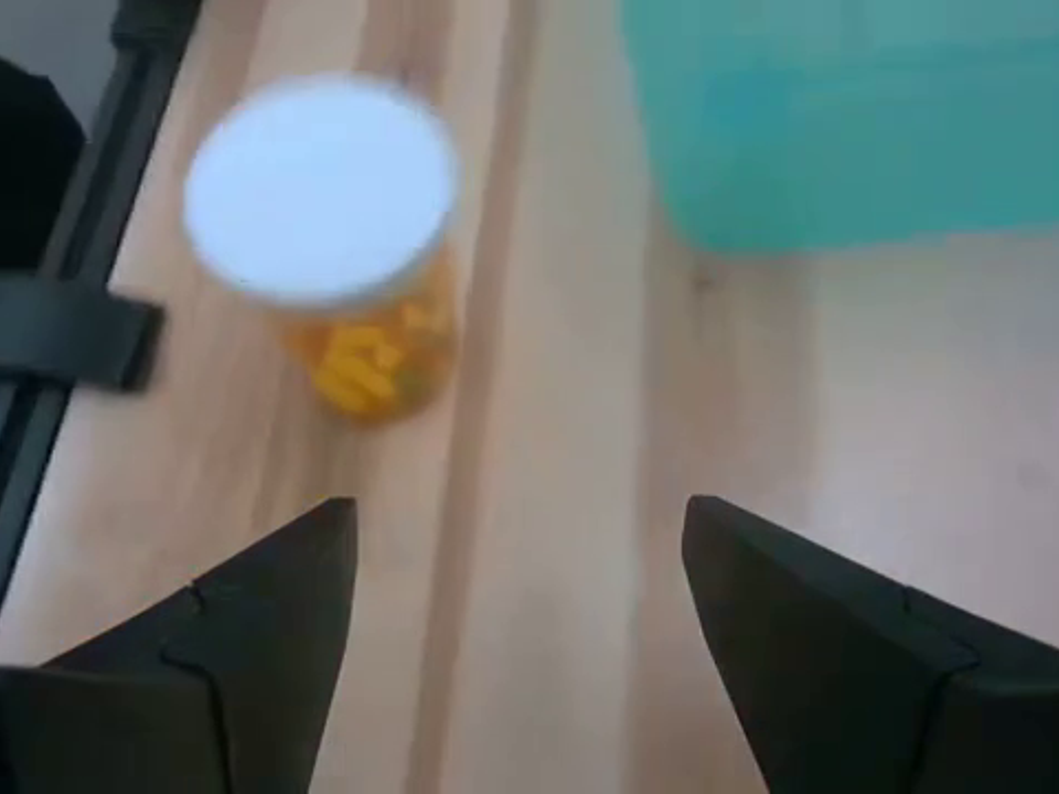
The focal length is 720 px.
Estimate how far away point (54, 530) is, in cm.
16.7
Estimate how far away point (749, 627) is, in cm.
8.6
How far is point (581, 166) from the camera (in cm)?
19.3
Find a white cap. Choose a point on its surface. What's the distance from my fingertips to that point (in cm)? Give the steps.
Where the fingertips would meet: pixel (526, 523), depth ≈ 10.9 cm
White cap: pixel (323, 177), depth ≈ 11.7 cm
Ahead = object depth − fingertip depth = 11.7 − 10.9 = 0.8 cm
Right of the fingertips ≈ -3.2 cm
Down from the fingertips ≈ -5.5 cm
Distance = √(ahead² + right² + down²) = √(0.8² + (-3.2)² + (-5.5)²) = 6.4 cm
